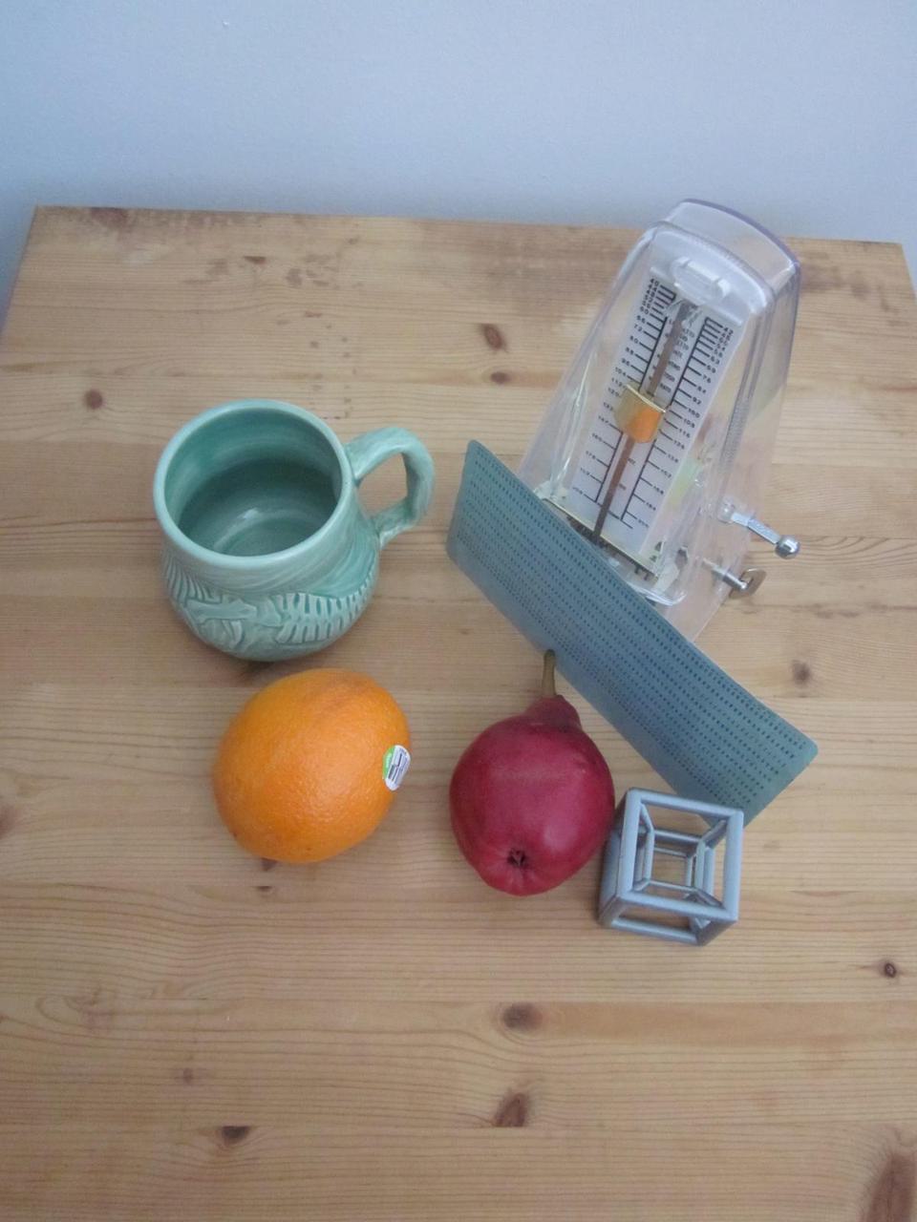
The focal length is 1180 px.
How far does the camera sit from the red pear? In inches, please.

About 19.2 inches.

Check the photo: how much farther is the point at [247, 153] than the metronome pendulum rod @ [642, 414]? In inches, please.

About 8.4 inches.

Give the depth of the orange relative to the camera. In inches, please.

About 18.7 inches.

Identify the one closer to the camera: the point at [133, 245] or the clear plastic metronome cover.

The clear plastic metronome cover.

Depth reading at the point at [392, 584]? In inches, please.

About 23.6 inches.

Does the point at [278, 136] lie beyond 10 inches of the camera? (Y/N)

Y.

